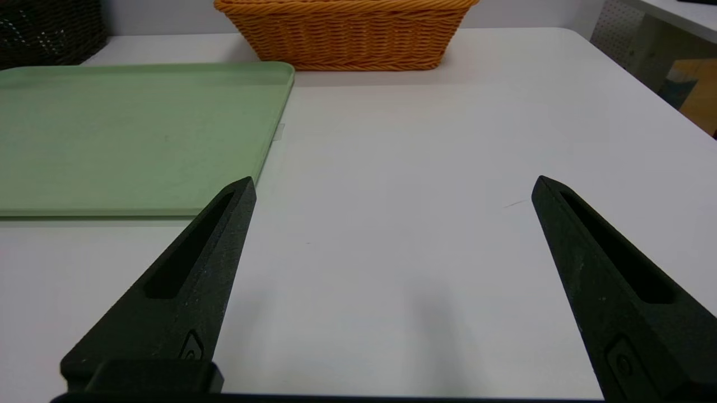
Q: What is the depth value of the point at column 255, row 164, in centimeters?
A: 31.1 cm
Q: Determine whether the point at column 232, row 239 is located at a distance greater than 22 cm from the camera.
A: nope
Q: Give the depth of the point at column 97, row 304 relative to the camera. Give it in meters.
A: 0.215 m
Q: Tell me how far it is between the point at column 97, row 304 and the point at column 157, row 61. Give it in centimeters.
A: 39.8 cm
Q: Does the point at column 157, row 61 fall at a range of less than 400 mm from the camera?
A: nope
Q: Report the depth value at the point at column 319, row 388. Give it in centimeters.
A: 17.7 cm
